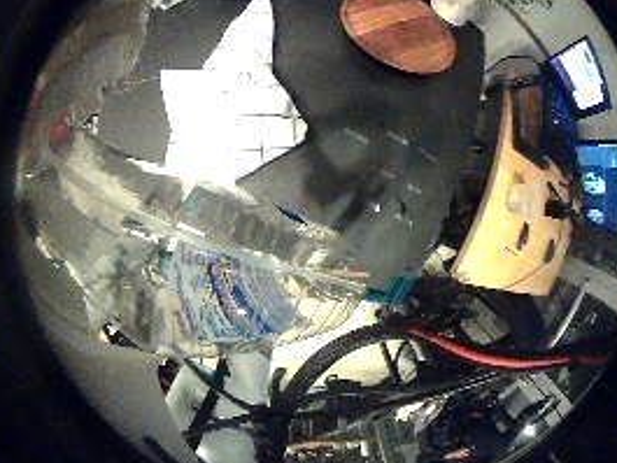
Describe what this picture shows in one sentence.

A fisheye camera looks over a dark surface holding a bright white angular shape and a round striped wooden object, with clear plastic-like material, black and red cables, a light wooden panel and lit screens around it.

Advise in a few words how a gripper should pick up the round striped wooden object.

Grip it gently by its rim.

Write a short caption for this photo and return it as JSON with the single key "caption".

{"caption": "Fisheye view of a cluttered workspace with a dark surface, a round wooden piece and tangled cables"}

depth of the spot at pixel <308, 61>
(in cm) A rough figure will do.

23 cm

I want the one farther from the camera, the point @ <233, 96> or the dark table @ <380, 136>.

the dark table

